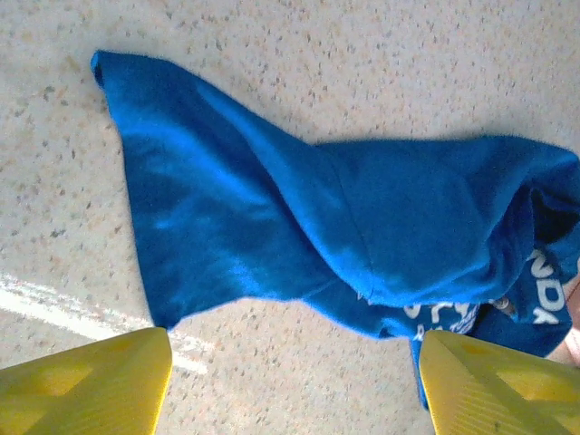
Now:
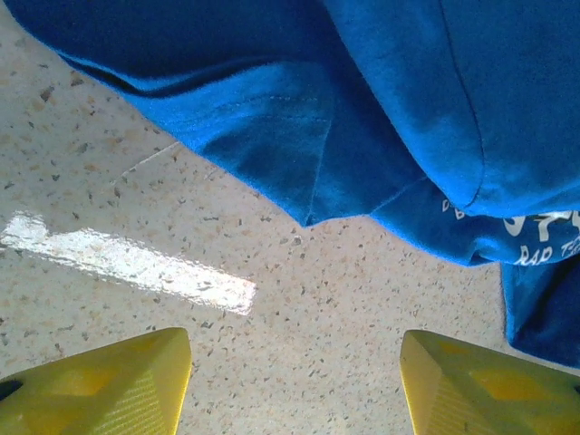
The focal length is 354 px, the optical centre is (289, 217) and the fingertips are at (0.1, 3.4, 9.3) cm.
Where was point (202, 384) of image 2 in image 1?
[176, 424]
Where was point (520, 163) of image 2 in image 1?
[396, 275]
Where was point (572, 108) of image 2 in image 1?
[428, 242]
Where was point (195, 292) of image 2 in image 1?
[180, 352]
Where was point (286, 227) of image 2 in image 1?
[247, 307]
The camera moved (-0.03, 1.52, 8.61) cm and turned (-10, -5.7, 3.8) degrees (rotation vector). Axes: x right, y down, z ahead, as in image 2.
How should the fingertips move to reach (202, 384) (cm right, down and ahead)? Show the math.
Same point in image 1: (176, 424)
Lens distortion: small
With the camera's turn undone = (176, 424) rotated by (10, 5.7, -3.8) degrees = (232, 349)
Parallax in y = 349 - 384 = -35 px
Pixels from centre = 349 - 217 = 132 px
Depth = (focal length * move down - pixels from centre * move ahead) / parallax = (354 * 1.52 - 132 * 8.61) / (-35) = (538.08 - 1136.52) / (-35) = -598.44 / (-35) = 17.1 cm
Right of the camera = (x - centre x) * depth / focal length = (202 - 289) * 17.1 / 354 = -4.2 cm
Down from the camera = (y - centre y) * depth / focal length = (384 - 217) * 17.1 / 354 = 8.1 cm
Offset = (right, down, depth) - fingertips = (-4.2, 8.1, 17.1) - (0.1, 3.4, 9.3) = (-4.3, 4.7, 7.8) cm
Is that point where the fingertips would close? no
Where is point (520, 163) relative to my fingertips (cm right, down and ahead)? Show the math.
Same point in image 1: (396, 275)
Lens distortion: small
With the camera's turn undone = (396, 275) rotated by (10, 5.7, -3.8) degrees = (436, 205)
Parallax in x = 436 - 520 = -84 px
Pixels from centre = 436 - 289 = 147 px
Depth = (focal length * move right - pixels from centre * move ahead) / parallax = (354 * (-0.03) - 147 * 8.61) / (-84) = (-10.62 - 1265.67) / (-84) = -1276.29 / (-84) = 15.2 cm
Right of the camera = (x - centre x) * depth / focal length = (520 - 289) * 15.2 / 354 = 9.9 cm
Down from the camera = (y - centre y) * depth / focal length = (163 - 217) * 15.2 / 354 = -2.3 cm
Offset = (right, down, depth) - fingertips = (9.9, -2.3, 15.2) - (0.1, 3.4, 9.3) = (9.8, -5.7, 5.9) cm
Is that point where the fingertips would close? no
